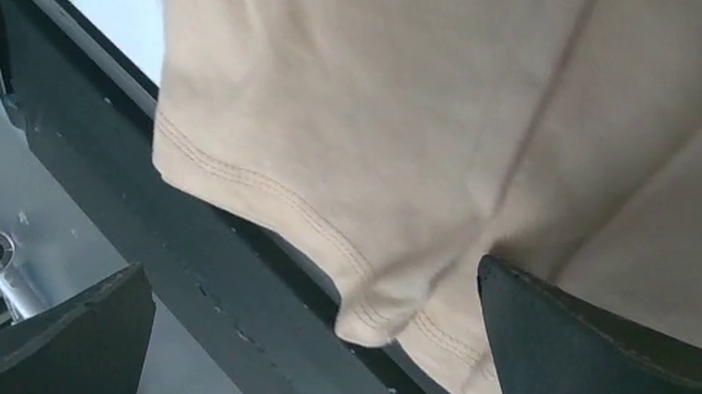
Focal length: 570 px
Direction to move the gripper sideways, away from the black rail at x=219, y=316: right.
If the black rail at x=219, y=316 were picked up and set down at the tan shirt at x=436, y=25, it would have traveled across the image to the right.
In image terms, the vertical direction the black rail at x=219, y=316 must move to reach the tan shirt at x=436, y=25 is up.
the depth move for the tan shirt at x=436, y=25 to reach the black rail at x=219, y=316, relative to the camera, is farther
